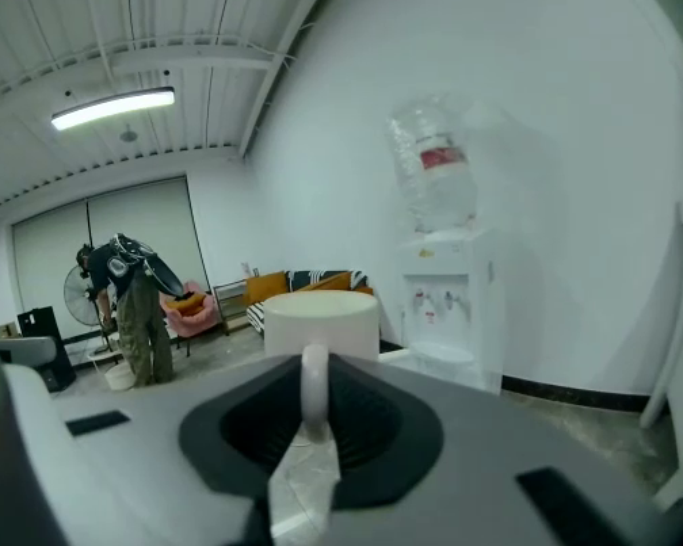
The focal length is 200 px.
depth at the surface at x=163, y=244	93.3 inches.
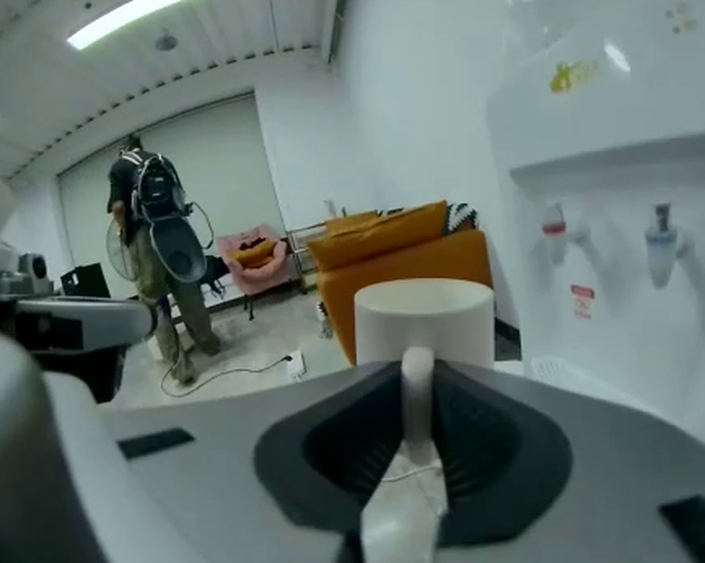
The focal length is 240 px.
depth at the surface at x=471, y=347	4.3 inches.
